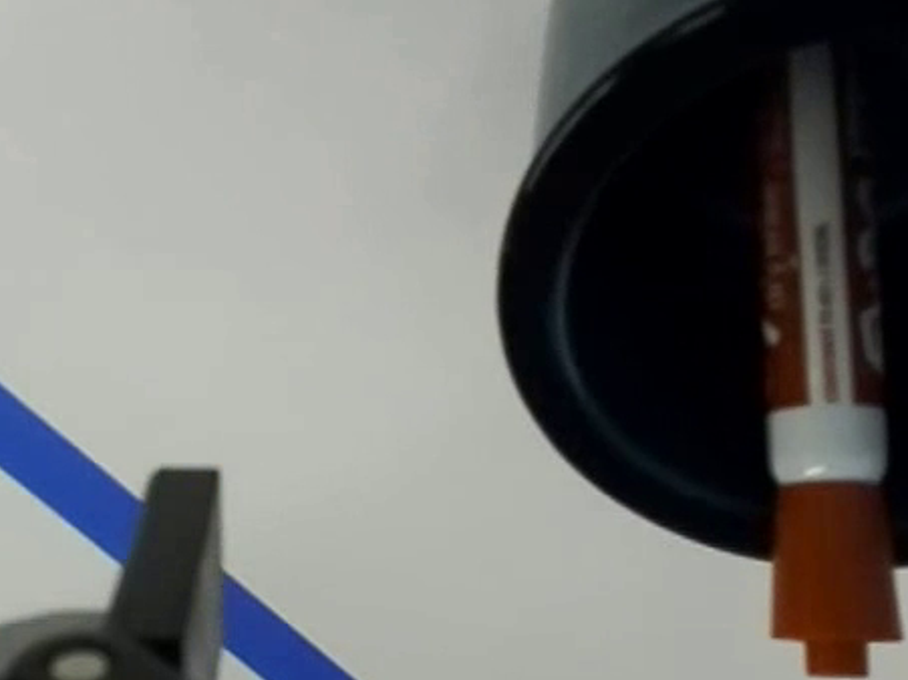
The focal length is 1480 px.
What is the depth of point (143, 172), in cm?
32.3
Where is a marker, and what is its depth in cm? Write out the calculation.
Pixel: (824, 373)
Edges: (763, 364), (877, 360)
Size in the image = √((877 - 763)² + (364 - 360)²) = 114 px
True size ≈ 1.7 cm
Depth = focal length · true size / size in the image = 1480 · 1.7 / 114 = 22.1 cm
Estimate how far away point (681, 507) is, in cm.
23.7
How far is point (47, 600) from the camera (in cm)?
42.4
